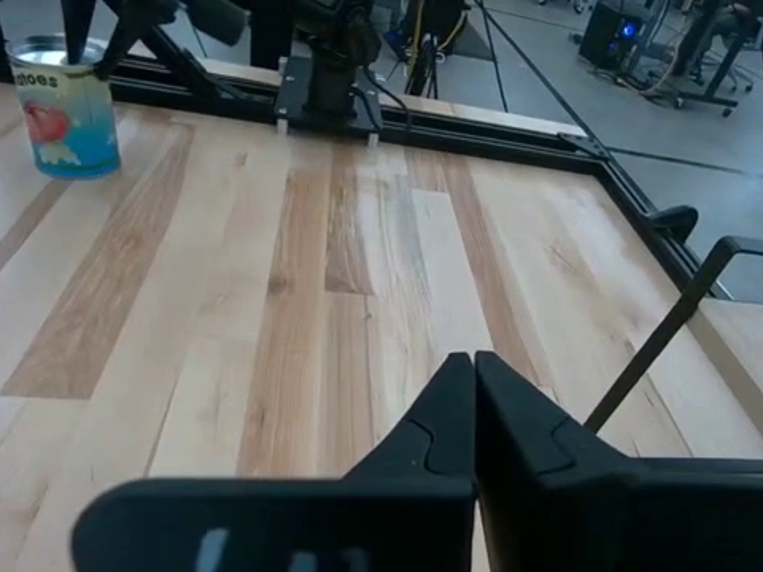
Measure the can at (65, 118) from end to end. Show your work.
True size ≈ 11.5 cm
Endpoints: (54, 36), (74, 176)
Size in pixels = √((74 − 54)² + (176 − 36)²) = 141 px
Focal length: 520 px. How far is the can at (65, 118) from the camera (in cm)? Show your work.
Distance from the camera = focal length × true size ÷ size in pixels = 520 × 11.5 ÷ 141 = 42.4 cm
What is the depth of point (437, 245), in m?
0.50
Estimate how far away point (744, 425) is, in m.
0.40
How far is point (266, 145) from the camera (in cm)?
57.6
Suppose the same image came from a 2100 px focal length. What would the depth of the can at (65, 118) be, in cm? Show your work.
Distance from the camera = focal length × true size ÷ size in pixels = 2100 × 11.5 ÷ 141 = 171.3 cm
